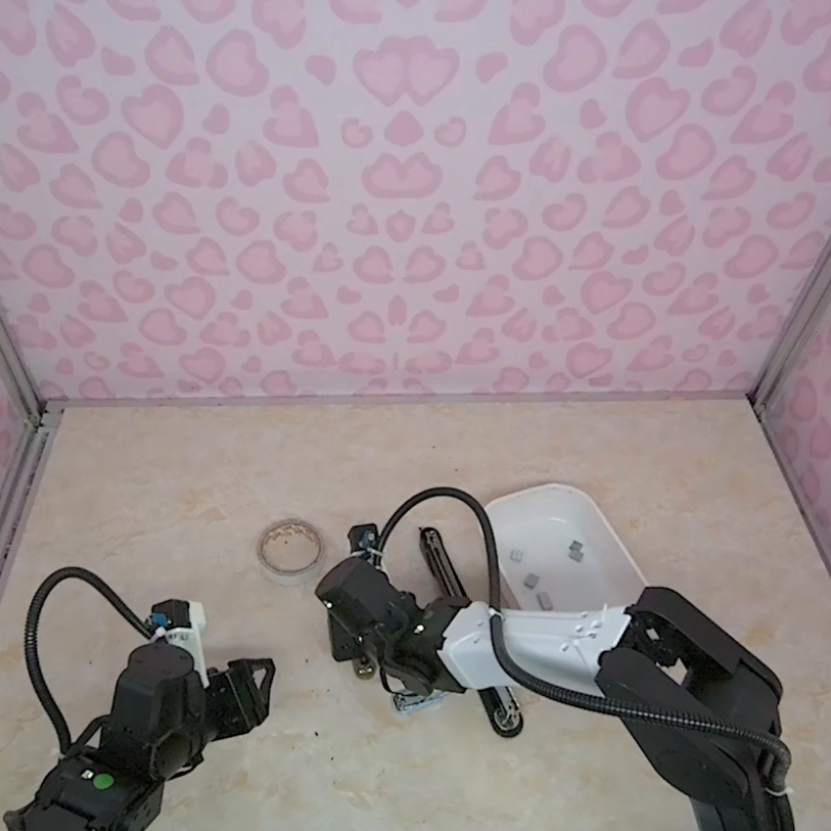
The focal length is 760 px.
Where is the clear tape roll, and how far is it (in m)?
(288, 546), 1.056 m
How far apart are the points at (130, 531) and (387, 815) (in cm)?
52.3
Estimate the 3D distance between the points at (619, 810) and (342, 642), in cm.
35.2
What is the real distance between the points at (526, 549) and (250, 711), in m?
0.46
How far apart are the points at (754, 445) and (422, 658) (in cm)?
77.0
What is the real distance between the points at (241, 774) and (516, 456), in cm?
59.9
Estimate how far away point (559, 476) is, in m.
1.14
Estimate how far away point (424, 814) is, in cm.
83.5
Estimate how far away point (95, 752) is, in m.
0.65
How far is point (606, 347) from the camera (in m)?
1.20
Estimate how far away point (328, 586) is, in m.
0.75
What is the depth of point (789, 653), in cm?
95.2
